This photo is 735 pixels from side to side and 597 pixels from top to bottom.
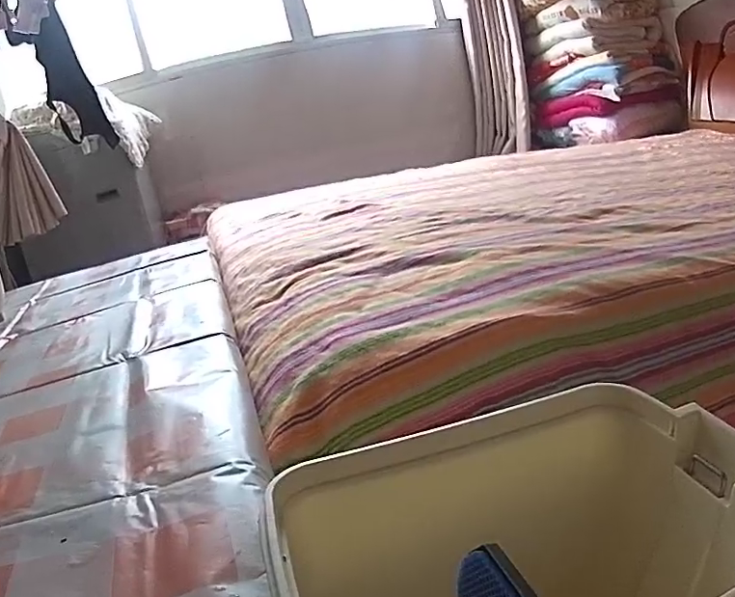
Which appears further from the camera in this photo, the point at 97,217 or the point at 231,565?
the point at 97,217

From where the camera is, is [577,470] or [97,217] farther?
[97,217]

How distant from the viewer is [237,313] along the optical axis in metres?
0.661

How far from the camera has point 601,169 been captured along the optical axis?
125.8cm

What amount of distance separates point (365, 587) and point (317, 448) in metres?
0.123

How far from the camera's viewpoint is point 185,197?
2.728 meters

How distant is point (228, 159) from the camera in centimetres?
275.7

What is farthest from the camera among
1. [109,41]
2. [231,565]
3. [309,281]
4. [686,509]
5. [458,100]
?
[458,100]

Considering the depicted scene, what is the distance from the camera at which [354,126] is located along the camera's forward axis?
290.3cm

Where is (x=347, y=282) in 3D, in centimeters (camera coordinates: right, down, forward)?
(-1.9, -1.6, 59.5)

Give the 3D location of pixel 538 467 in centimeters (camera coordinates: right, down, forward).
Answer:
(9.5, 8.5, 30.1)

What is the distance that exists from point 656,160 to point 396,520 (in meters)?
1.364

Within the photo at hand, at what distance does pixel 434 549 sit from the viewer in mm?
283

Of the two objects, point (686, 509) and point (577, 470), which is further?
point (577, 470)

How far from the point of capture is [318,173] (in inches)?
113.95

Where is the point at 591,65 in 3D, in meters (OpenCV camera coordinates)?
(1.035, -1.041, 2.366)

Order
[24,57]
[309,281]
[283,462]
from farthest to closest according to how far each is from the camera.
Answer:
[24,57] → [309,281] → [283,462]

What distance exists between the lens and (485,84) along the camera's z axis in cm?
288.8

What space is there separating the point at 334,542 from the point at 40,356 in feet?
1.550

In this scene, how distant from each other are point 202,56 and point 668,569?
287.0cm

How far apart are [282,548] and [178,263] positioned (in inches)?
30.57

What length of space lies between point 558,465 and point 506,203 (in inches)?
26.76

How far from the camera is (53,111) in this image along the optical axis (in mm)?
1827
